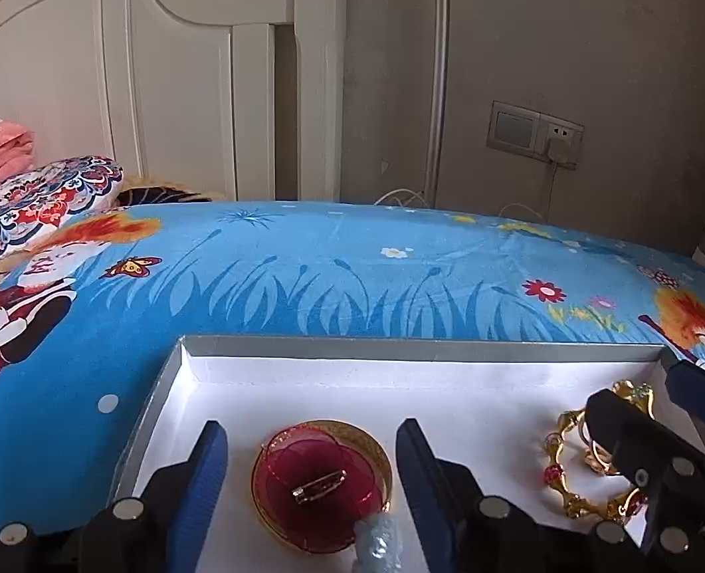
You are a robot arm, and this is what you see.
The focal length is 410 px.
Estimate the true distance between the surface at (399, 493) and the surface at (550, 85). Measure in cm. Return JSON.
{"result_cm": 71.5}
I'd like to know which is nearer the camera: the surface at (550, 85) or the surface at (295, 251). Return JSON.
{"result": "surface at (295, 251)"}
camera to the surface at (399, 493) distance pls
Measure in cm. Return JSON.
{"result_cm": 15.7}
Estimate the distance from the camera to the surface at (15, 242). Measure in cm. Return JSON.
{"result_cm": 43.3}
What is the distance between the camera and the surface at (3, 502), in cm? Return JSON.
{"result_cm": 12.2}
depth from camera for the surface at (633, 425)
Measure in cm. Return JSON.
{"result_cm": 10.2}
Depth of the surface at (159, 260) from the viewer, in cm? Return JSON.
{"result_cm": 30.2}
